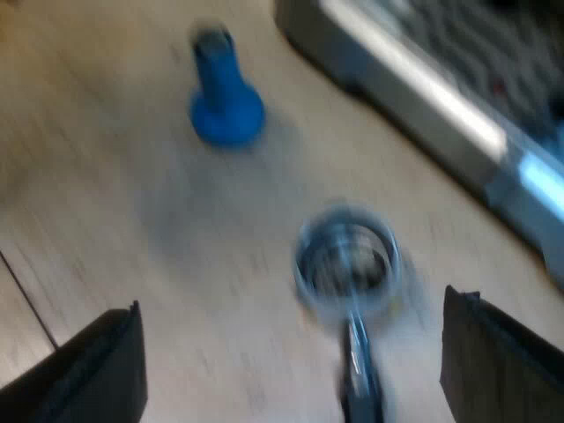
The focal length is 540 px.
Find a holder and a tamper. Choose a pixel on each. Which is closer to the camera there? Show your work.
Holder: at (346, 260), depth ≈ 30.8 cm
Tamper: at (225, 97), depth ≈ 34.1 cm
Depths: 30.8 < 34.1
Closer: holder
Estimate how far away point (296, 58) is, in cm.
39.8
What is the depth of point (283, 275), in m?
0.329
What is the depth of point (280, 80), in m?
0.390
